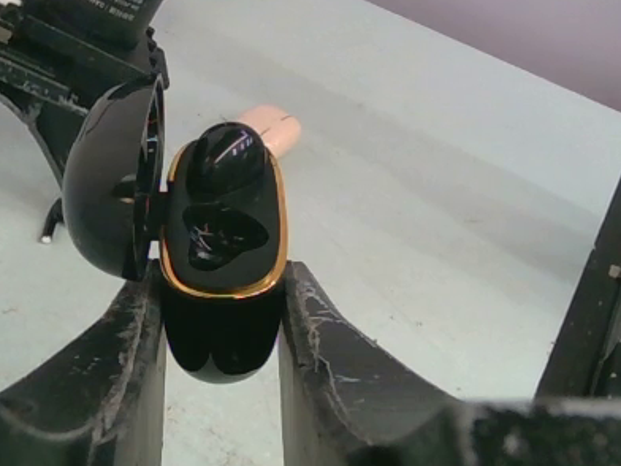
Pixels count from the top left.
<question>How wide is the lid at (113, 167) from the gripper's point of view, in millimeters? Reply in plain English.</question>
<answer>The real width of the lid at (113, 167) is roughly 17 mm.</answer>
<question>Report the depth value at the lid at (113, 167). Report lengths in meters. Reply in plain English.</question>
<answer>The z-distance from the camera to the lid at (113, 167) is 0.114 m.</answer>
